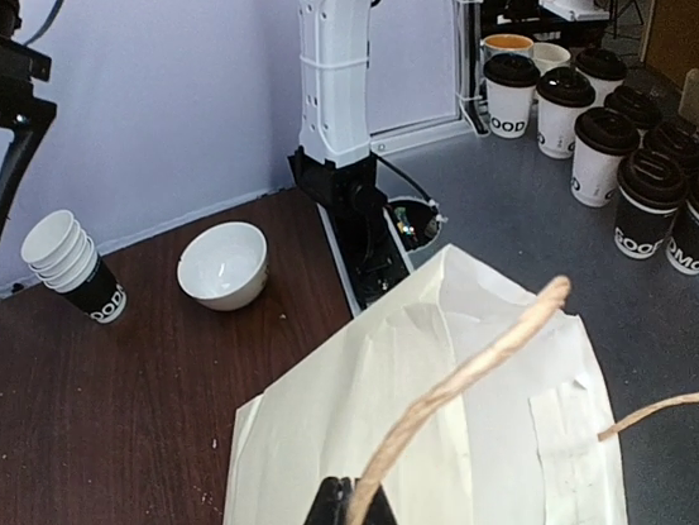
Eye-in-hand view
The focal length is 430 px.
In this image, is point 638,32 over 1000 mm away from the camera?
yes

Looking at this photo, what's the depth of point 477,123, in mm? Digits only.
665

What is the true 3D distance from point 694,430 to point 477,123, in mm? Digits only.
552

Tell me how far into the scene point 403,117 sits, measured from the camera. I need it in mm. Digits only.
687

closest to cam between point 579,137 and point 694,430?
point 694,430

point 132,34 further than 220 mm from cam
yes

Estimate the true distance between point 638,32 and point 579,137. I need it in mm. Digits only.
3267

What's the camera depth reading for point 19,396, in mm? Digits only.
486

